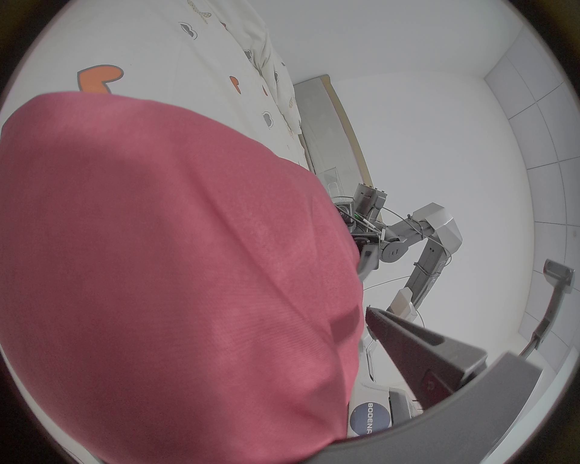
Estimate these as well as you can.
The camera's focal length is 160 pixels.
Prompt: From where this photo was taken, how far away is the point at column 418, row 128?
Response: approx. 94.1 cm

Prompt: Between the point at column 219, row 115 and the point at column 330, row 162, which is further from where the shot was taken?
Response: the point at column 330, row 162

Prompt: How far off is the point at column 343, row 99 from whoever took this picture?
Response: approx. 107.4 cm

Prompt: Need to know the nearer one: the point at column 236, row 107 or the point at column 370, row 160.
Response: the point at column 236, row 107

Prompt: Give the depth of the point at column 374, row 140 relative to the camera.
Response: approx. 105.3 cm

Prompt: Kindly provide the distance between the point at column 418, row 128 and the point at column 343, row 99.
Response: approx. 70.2 cm

